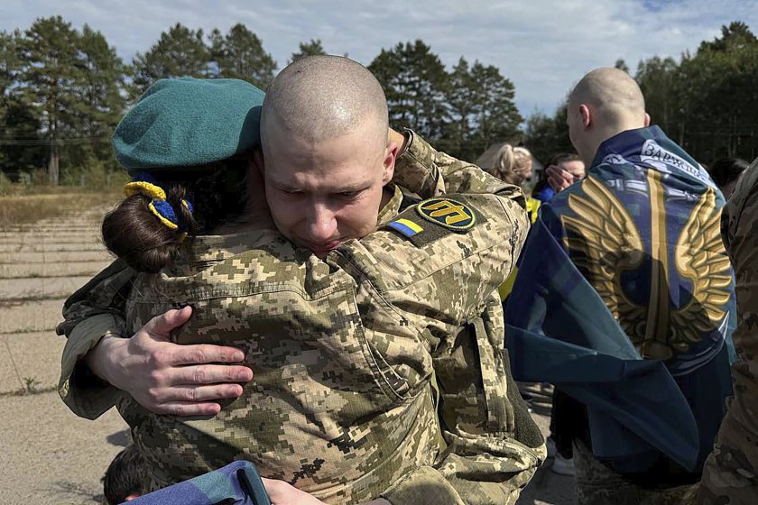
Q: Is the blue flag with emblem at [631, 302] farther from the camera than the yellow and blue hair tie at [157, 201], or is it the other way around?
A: The blue flag with emblem lies farther out.
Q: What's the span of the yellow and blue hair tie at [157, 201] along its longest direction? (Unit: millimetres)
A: 95 millimetres or so.
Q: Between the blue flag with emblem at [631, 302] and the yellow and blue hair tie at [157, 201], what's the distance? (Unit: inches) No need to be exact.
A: ~43 inches
